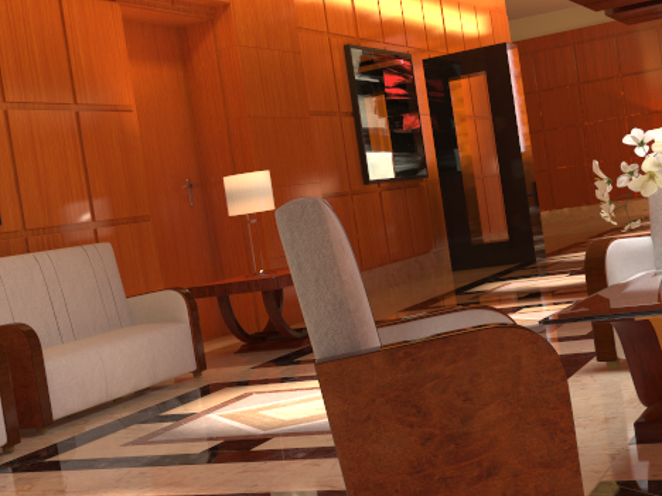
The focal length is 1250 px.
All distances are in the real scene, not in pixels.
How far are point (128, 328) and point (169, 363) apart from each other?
1.07 feet

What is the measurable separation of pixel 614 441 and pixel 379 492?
1660 mm

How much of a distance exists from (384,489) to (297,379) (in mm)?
4193

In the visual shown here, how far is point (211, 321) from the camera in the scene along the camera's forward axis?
1048 centimetres

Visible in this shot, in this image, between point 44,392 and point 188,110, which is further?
point 188,110

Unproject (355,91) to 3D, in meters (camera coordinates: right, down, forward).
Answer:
(0.24, -1.61, 13.07)

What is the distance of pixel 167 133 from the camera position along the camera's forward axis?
1019 centimetres

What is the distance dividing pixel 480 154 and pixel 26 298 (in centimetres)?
1110

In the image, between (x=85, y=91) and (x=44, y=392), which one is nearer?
(x=44, y=392)

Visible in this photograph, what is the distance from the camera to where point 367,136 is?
1323cm

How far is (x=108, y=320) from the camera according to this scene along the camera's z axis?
7.65 m

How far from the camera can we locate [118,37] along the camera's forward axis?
8940 mm

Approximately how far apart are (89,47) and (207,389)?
2.74 m

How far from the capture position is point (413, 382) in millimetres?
2950

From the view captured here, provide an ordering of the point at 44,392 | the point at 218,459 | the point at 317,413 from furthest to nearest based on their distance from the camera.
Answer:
the point at 44,392 → the point at 317,413 → the point at 218,459

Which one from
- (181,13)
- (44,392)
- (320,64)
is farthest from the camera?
(320,64)

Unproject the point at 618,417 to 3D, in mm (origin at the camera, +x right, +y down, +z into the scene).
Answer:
(1061, 634, 4805)

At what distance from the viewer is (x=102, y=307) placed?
7.63m

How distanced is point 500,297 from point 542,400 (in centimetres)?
771

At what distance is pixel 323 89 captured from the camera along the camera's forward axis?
1242 cm

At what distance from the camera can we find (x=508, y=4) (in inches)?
940

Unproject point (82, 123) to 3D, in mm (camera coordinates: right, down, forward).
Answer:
(-1672, -843, 8363)

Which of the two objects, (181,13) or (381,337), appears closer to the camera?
(381,337)
